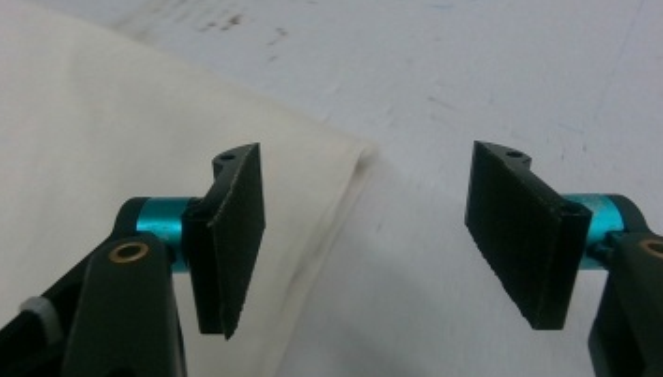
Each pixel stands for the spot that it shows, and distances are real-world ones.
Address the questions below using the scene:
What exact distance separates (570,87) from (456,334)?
0.13 m

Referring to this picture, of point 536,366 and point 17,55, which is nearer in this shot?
point 536,366

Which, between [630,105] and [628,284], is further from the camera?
[630,105]

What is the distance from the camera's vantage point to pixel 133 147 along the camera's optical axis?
0.18 metres

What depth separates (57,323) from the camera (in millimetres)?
65

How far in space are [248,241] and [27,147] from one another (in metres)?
0.16

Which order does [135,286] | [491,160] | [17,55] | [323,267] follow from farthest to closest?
[17,55]
[323,267]
[491,160]
[135,286]

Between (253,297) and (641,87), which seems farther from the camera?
(641,87)

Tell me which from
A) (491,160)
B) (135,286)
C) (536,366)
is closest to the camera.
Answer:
(135,286)

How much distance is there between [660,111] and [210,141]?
193 millimetres

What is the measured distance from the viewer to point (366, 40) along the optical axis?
212 millimetres

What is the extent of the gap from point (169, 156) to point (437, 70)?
0.13 meters

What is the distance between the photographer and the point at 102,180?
17.4 centimetres

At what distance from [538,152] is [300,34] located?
134 mm

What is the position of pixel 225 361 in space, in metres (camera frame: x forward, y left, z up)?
(0.129, 0.033, -0.054)

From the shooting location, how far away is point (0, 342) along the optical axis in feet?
0.20

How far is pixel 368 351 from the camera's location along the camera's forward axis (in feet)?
0.42

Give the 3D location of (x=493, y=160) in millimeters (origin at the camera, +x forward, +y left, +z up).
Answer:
(93, -37, 6)

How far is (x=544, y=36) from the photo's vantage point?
8.00 inches

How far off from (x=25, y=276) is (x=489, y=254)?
16.3cm

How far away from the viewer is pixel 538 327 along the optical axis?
0.08 m

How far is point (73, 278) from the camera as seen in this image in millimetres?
69

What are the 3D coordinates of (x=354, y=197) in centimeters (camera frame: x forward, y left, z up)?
(15.9, -0.9, -0.4)
